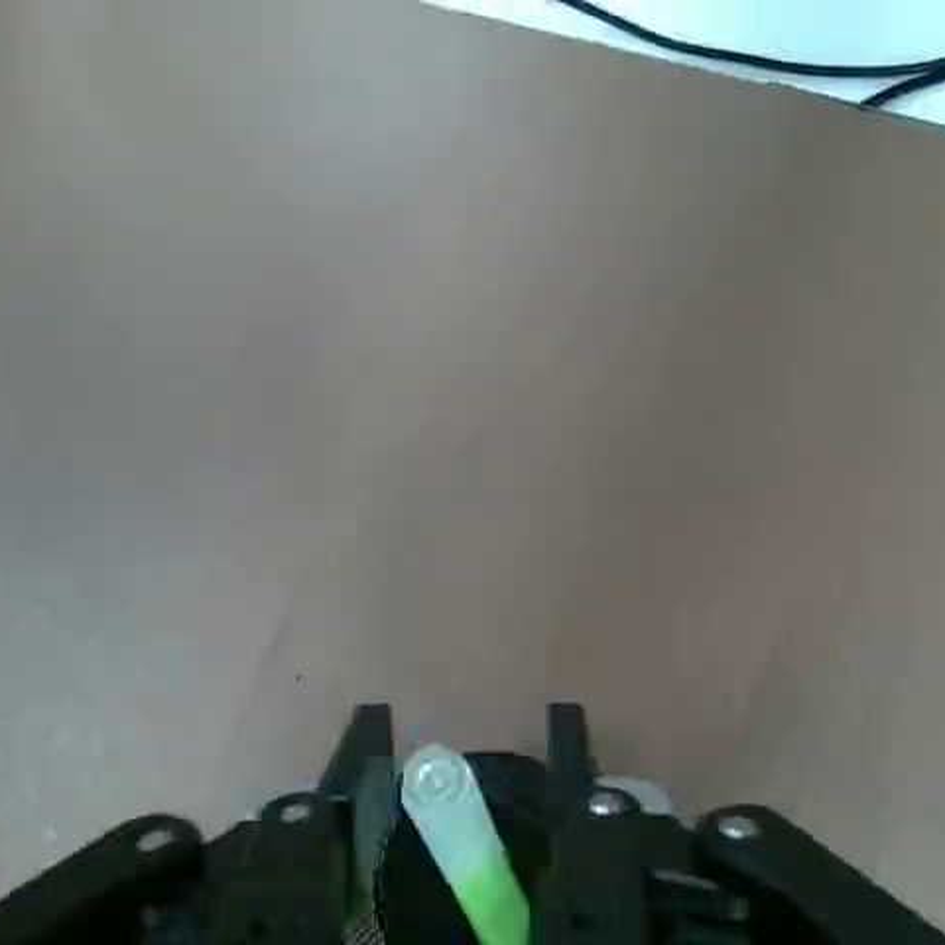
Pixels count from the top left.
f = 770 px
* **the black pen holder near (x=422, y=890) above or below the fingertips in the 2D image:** below
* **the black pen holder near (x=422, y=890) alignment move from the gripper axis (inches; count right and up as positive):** (-0.9, -3.5)
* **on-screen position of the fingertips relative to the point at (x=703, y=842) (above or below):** above
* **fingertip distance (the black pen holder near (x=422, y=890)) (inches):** 4.7
